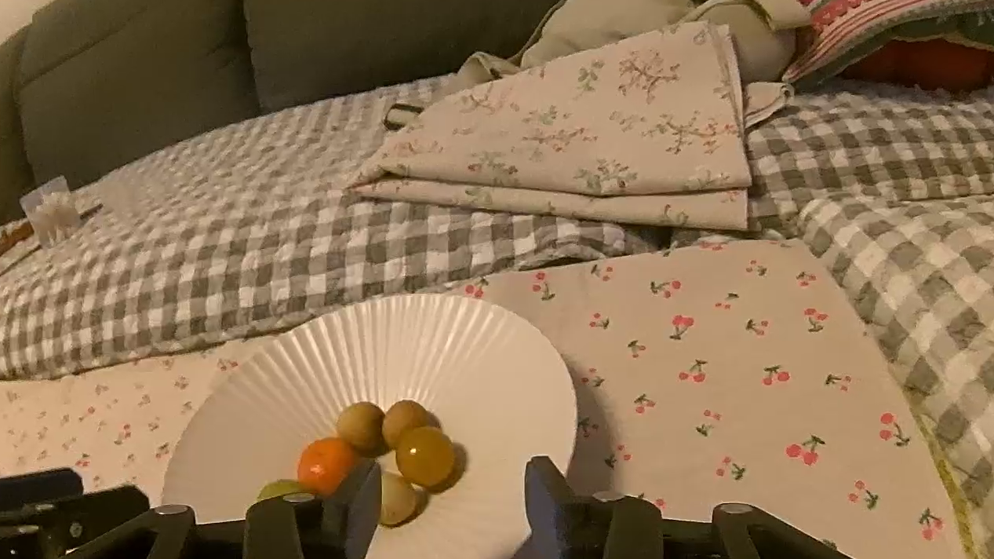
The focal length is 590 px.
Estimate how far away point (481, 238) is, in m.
0.40
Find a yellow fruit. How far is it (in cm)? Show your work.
Position in the image: (424, 452)
Opposite edges: (415, 428), (435, 486)
Span in the image = sqrt((435 - 415)^2 + (486 - 428)^2) = 61 px
Real span: about 2.9 cm
Distance = focal length * real span / span in the image = 590 * 2.9 / 61 = 28.0 cm
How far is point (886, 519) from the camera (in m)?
0.18
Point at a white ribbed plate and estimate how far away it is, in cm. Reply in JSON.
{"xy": [493, 381], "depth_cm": 29.8}
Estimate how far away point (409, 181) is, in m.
0.43
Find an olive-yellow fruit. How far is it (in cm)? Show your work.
Position in the image: (402, 417)
Opposite edges: (382, 434), (422, 406)
Span in the image = sqrt((422 - 382)^2 + (434 - 406)^2) = 49 px
Real span: about 2.5 cm
Distance = focal length * real span / span in the image = 590 * 2.5 / 49 = 30.1 cm
